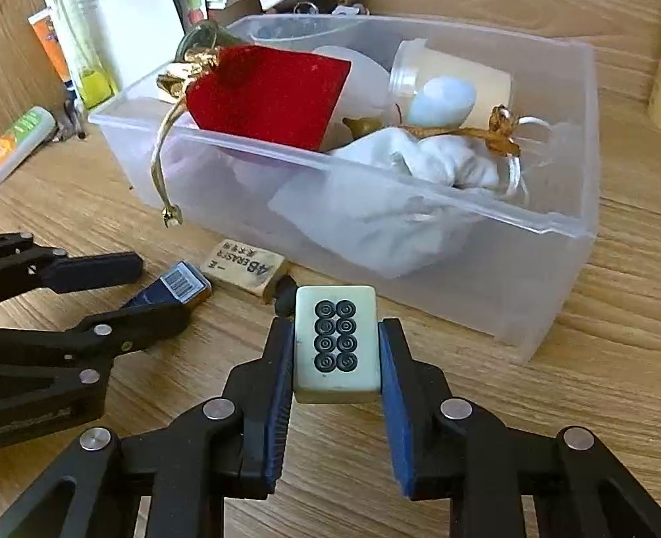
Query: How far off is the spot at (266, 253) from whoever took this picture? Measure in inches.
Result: 7.8 in
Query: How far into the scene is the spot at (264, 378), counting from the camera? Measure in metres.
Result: 0.091 m
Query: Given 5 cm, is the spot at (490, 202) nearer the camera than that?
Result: no
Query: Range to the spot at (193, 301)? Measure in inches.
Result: 7.5 in
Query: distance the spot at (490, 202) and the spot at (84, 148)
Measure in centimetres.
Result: 37.2 cm
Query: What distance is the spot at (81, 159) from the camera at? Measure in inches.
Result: 12.4 in
